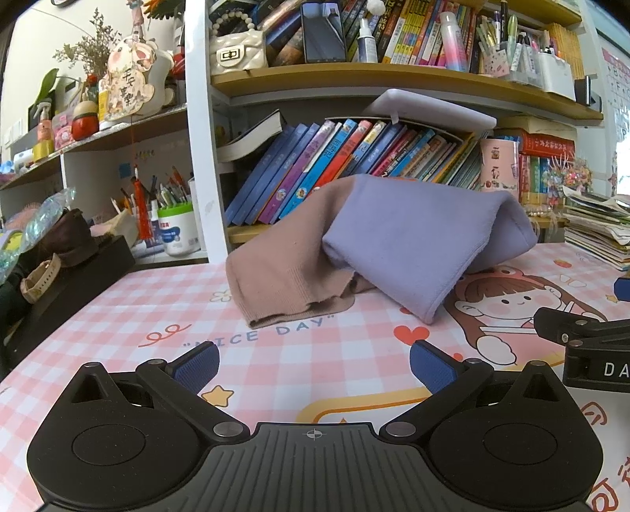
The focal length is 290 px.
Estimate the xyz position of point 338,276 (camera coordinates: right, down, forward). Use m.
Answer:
(0.025, 0.005, 0.333)

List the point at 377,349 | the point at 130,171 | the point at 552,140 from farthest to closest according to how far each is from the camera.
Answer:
the point at 130,171 > the point at 552,140 > the point at 377,349

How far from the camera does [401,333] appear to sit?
26.1 centimetres

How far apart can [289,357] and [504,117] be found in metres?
0.734

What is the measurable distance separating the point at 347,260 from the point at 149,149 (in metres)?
0.714

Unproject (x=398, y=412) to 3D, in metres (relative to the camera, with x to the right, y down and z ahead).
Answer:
(0.055, 0.093, 0.174)

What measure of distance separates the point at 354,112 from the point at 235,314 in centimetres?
46.6

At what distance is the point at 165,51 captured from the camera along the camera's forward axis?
0.382 meters

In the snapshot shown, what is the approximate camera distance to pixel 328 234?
0.336m

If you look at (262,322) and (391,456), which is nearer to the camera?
(391,456)

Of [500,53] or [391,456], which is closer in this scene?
[391,456]

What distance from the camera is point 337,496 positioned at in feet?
0.130

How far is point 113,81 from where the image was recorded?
0.371 meters

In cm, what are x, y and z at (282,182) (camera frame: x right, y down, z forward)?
(-6.4, -16.8, 53.6)

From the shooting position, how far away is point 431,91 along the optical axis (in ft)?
1.619

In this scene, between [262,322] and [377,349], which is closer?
[377,349]

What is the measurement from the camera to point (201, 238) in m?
0.555

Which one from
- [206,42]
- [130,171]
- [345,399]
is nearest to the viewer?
[345,399]

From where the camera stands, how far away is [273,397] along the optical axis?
19.8 centimetres

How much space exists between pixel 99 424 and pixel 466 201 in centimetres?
34.0

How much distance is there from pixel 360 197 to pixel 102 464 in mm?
342

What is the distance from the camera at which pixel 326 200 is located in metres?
0.355

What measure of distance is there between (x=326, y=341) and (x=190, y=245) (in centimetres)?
40.9
